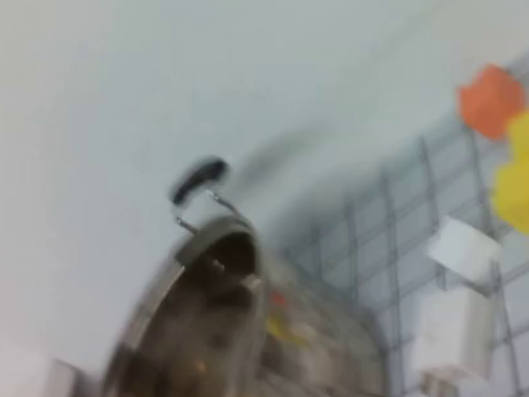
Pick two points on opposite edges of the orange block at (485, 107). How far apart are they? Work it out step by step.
True span ~ 4.9 cm
Endpoints: (469, 126), (511, 78)
Span in pixels = sqrt((511 - 469)**2 + (126 - 78)**2) = 64 px
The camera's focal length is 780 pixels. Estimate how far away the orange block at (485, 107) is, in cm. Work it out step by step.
Distance = focal length * true span / span in pixels = 780 * 4.9 / 64 = 59.7 cm
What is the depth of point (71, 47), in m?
0.658
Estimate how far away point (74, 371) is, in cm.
101.9
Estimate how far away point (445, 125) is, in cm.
68.6
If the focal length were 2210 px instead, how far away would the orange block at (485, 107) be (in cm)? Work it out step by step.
Distance = focal length * true span / span in pixels = 2210 * 4.9 / 64 = 169.2 cm
